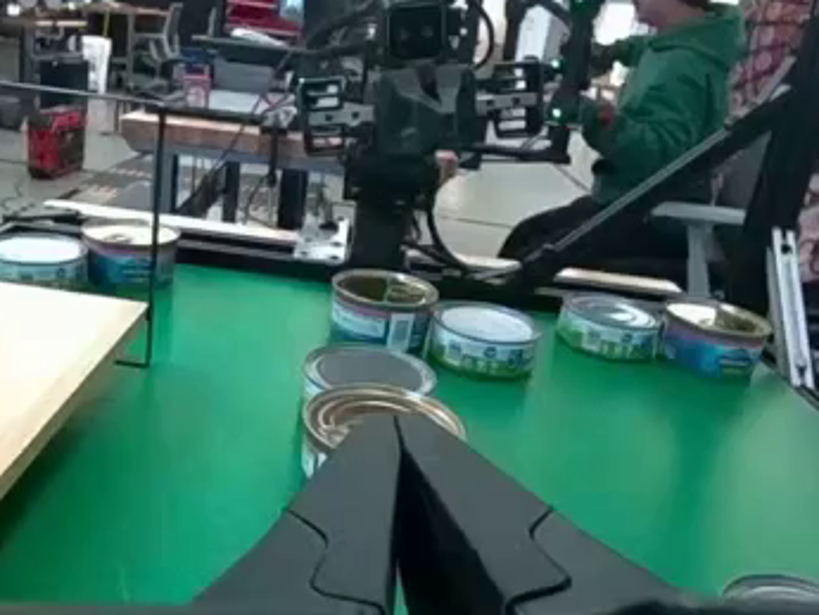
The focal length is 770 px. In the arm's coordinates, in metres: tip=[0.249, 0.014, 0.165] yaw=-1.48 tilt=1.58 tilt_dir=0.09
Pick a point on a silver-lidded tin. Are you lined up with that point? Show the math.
Silver-lidded tin: at (338, 366)
Going straight down, the gripper lands: below the picture
Error right in the picture ≈ 0.008 m
Error up in the picture ≈ 0.374 m
Picture right, in the arm's axes = (cos(yaw), sin(yaw)) = (cos(-1.48), sin(-1.48)) = (0.091, -0.996)
Picture up, in the arm's axes = (-sin(yaw), cos(yaw)) = (0.996, 0.091)
Move = error right × picture right + error up × picture up = 0.008 × (0.091, -0.996) + 0.374 × (0.996, 0.091) = (0.373, 0.026) m
New position = tip + move = (0.249, 0.014) + (0.373, 0.026) = (0.622, 0.040) m
Distance to move = √(0.373² + 0.026²) = 0.374 m
Lined up (within 0.02 m)? 0.374 ≥ 0.02, so no
